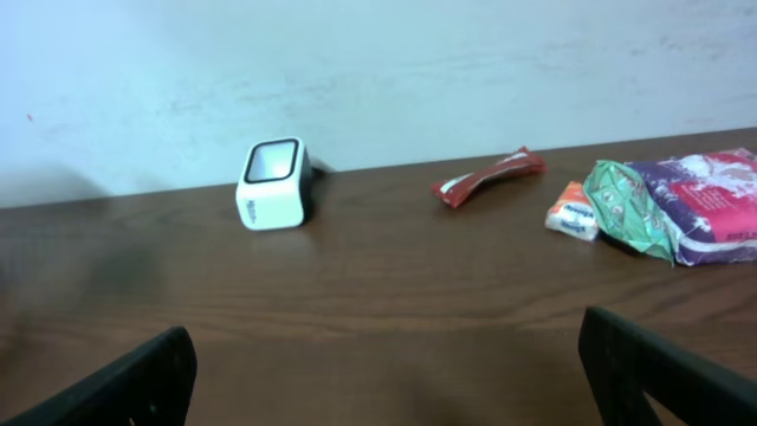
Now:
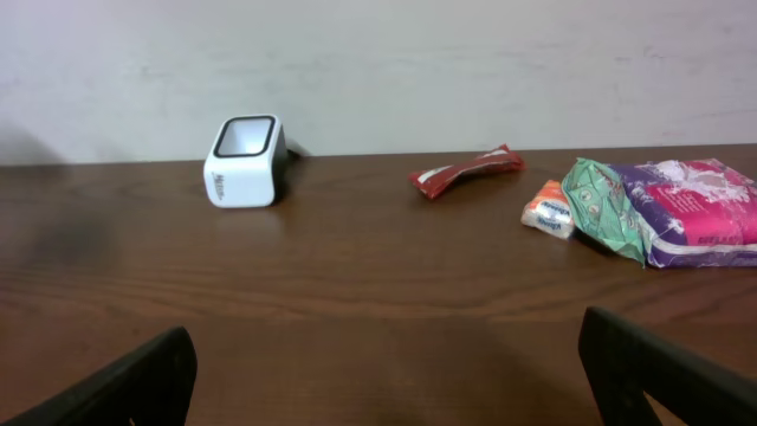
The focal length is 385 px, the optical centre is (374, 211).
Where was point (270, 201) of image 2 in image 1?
[299, 222]
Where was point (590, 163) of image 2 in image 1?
[611, 165]
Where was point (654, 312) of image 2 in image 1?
[685, 312]
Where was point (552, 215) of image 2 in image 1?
[576, 219]
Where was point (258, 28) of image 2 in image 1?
[276, 56]
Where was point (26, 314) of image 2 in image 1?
[92, 343]
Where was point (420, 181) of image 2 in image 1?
[442, 191]
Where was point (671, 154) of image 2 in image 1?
[697, 144]
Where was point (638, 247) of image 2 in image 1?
[665, 247]
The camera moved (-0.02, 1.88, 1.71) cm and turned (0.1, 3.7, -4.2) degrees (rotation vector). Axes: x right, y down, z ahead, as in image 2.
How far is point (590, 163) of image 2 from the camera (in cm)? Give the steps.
Same point in image 1: (611, 165)
Lens distortion: small
Without the rotation = (611, 165) rotated by (-0.1, -3.7, 4.2) degrees = (581, 183)
Parallax in y = 183 - 163 = 20 px
Pixels from centre = 183 - 211 = -28 px
Depth = (focal length * move down - pixels from centre * move ahead) / parallax = (385 * 1.88 - (-28) * 1.71) / 20 = (723.8 - (-47.88)) / 20 = 771.68 / 20 = 38.6 cm
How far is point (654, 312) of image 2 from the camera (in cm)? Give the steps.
Same point in image 1: (685, 312)
Lens distortion: small
Without the rotation = (685, 312) rotated by (-0.1, -3.7, 4.2) degrees = (638, 329)
Parallax in y = 329 - 312 = 17 px
Pixels from centre = 329 - 211 = 118 px
Depth = (focal length * move down - pixels from centre * move ahead) / parallax = (385 * 1.88 - 118 * 1.71) / 17 = (723.8 - 201.78) / 17 = 522.02 / 17 = 30.7 cm
